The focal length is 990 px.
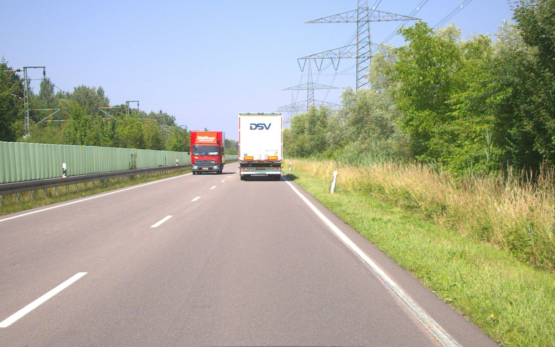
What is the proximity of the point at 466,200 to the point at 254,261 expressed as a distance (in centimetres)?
711

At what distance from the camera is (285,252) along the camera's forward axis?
51.0 feet

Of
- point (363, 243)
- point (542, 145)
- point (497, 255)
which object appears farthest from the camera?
point (542, 145)

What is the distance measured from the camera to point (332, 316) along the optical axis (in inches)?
374

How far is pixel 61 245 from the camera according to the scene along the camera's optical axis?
16.8 m

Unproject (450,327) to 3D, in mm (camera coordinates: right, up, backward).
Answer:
(1567, -1407, -8895)

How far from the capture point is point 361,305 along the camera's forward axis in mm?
10222

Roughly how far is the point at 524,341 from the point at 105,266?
715 cm

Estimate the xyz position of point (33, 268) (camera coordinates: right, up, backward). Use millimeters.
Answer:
(-3242, -1315, -13263)

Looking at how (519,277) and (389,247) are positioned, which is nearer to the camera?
(519,277)

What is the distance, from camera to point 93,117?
62.8m

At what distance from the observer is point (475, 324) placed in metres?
9.07

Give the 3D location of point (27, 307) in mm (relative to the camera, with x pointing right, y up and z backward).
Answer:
(-2495, -1374, -9961)

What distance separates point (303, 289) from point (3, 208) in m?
16.4

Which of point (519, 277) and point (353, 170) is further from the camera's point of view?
point (353, 170)

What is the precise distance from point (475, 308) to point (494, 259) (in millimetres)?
5046

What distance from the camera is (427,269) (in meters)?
12.9

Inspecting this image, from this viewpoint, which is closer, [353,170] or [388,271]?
[388,271]

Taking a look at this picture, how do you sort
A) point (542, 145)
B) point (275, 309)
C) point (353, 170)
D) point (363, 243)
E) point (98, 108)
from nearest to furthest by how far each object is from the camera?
point (275, 309)
point (363, 243)
point (542, 145)
point (353, 170)
point (98, 108)

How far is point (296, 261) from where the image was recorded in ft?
47.0

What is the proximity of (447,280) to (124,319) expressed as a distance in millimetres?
4045

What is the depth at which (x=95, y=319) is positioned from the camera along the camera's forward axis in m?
9.35

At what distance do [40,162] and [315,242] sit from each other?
17425 mm
